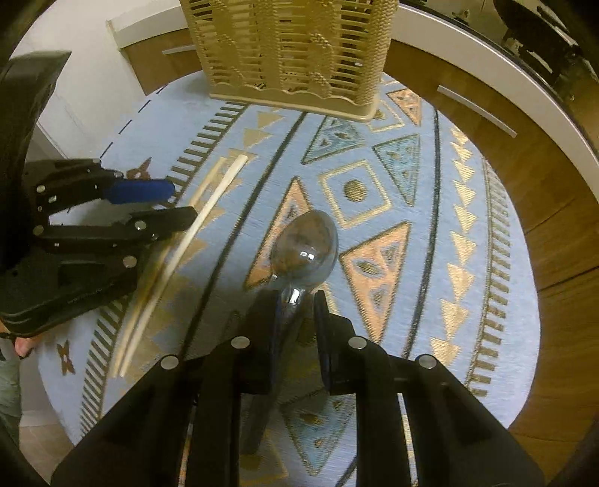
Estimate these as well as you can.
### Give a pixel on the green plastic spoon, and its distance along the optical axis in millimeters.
not visible

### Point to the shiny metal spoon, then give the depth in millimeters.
(x=304, y=249), 131 millimeters

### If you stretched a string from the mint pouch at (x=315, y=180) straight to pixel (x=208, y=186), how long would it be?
not in view

